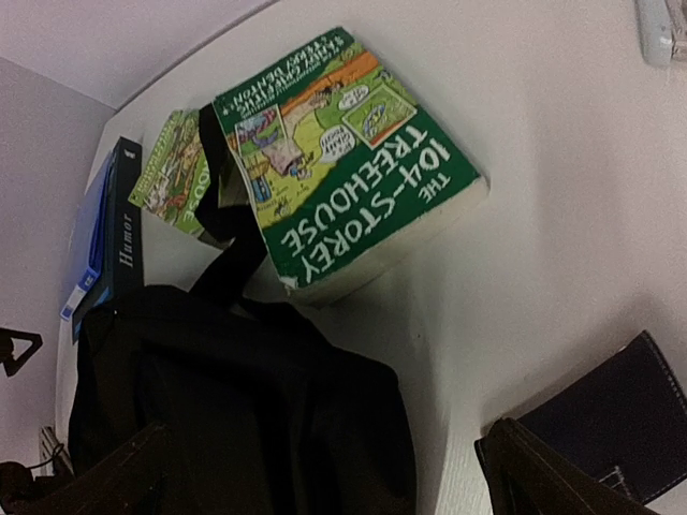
If the goal is to get the bag at pixel [236, 408] nearer the photo's vertical midline, should I tap its right or left side?
[A] right [B] left
B
Someone directly in front of the camera, looking back at it, wants to face the bag at pixel [236, 408]. Should they turn right or left?
[A] left [B] right
B
